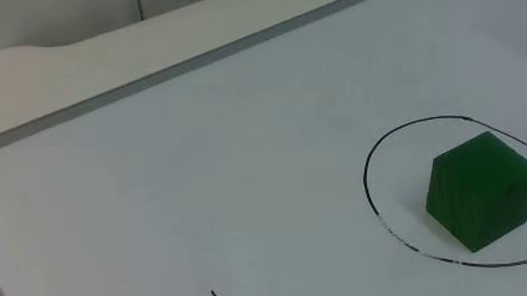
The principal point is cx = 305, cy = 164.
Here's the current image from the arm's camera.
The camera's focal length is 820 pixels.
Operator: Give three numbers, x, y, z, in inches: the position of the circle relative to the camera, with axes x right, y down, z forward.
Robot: (2.6, 0.2, 23.2)
